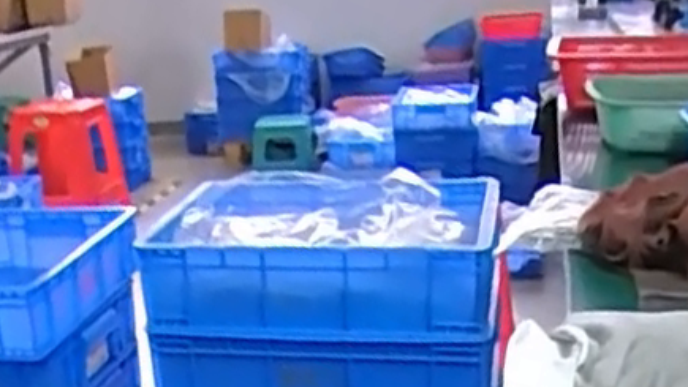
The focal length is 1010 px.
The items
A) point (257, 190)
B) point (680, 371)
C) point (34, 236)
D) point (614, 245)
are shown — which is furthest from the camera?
point (34, 236)

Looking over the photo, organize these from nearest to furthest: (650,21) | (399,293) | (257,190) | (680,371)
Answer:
1. (680,371)
2. (399,293)
3. (257,190)
4. (650,21)

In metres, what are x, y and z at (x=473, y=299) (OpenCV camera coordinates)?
(0.138, 0.114, 1.091)

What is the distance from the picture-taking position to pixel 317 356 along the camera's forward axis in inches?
44.88

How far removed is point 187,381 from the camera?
1.173m

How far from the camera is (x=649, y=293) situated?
2.681 feet

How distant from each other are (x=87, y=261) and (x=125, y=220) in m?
0.122

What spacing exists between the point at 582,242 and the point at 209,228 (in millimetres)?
506

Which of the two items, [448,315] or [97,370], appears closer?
[448,315]

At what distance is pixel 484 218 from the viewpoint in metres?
1.366

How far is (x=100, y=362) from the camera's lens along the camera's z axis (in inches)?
59.88

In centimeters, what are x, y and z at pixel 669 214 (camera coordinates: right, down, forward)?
(27.0, 1.7, 85.7)

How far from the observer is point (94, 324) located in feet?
4.902

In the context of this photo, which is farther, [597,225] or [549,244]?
[549,244]

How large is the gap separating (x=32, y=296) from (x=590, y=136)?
0.807 m

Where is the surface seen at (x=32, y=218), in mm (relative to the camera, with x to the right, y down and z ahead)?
(-526, 42, 1684)

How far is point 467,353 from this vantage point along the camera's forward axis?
1.096 meters

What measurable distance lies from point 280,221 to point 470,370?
1.081 ft

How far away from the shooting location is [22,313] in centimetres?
129.9

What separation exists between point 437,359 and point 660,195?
32.5 cm

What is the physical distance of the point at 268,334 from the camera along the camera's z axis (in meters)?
1.143

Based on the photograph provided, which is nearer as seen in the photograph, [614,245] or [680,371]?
[680,371]

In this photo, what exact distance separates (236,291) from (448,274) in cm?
23.8
